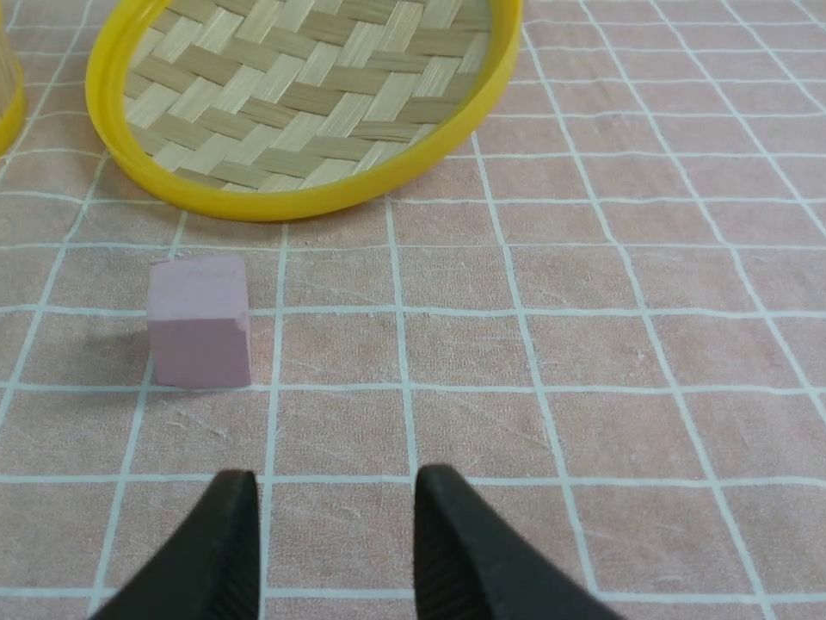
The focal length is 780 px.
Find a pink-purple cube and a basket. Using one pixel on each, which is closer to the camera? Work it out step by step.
Pink-purple cube: pixel (200, 325), depth ≈ 26.9 cm
Basket: pixel (275, 106), depth ≈ 41.7 cm
Compare the depths: 26.9 < 41.7
Closer: pink-purple cube
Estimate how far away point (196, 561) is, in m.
0.087
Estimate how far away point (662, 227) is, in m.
0.355
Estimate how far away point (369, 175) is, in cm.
35.0
